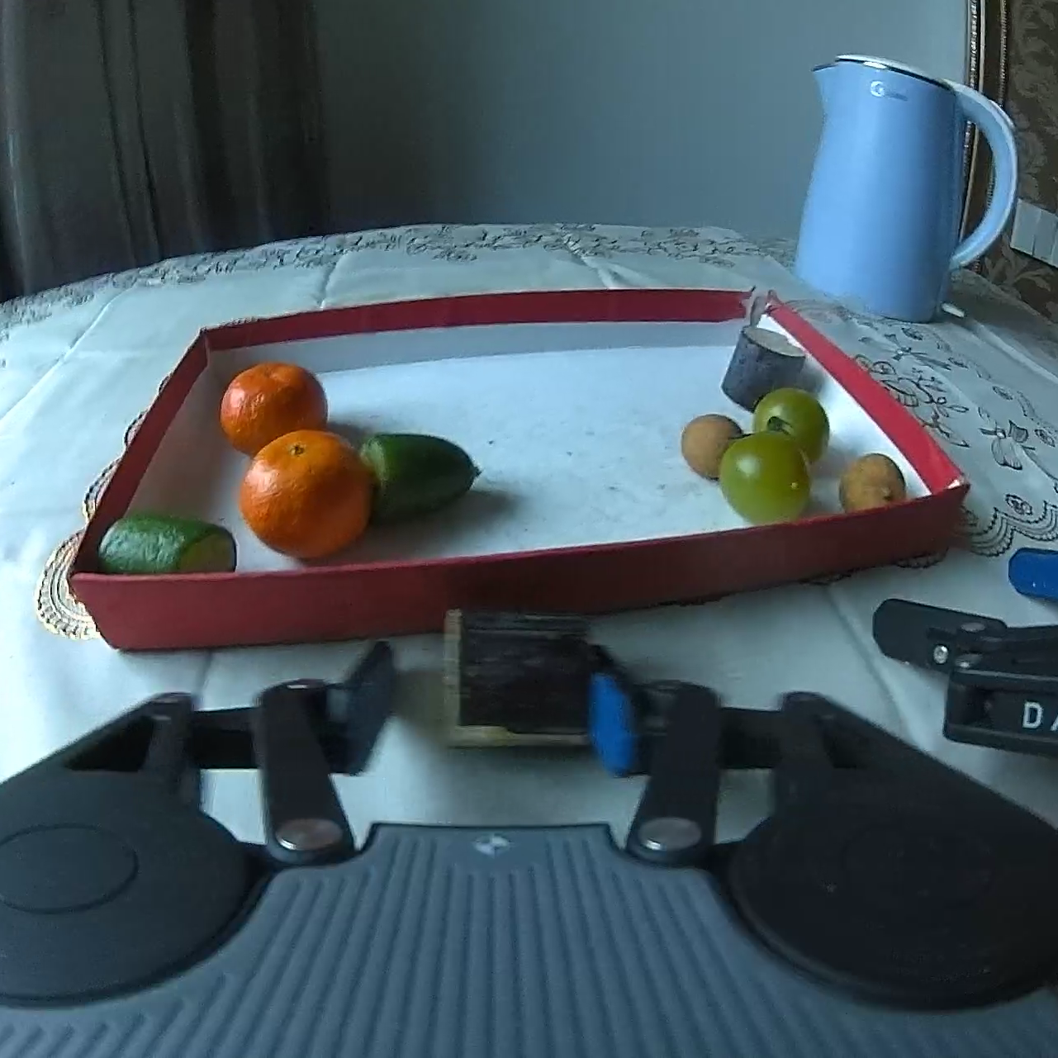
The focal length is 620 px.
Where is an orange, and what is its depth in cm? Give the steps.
Pixel: (308, 489)
Opposite edges: (253, 532), (360, 459)
Span in pixels = √((360 - 253)² + (532 - 459)²) = 130 px
True span ≈ 4.1 cm
Distance from the camera = focal length · true span / span in pixels = 620 · 4.1 / 130 = 19.6 cm
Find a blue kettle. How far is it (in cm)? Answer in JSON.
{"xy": [881, 217], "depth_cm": 39.1}
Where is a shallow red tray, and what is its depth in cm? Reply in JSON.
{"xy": [353, 597], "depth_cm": 15.8}
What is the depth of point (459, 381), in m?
0.292
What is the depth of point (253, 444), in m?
0.228
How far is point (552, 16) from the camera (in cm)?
86.2
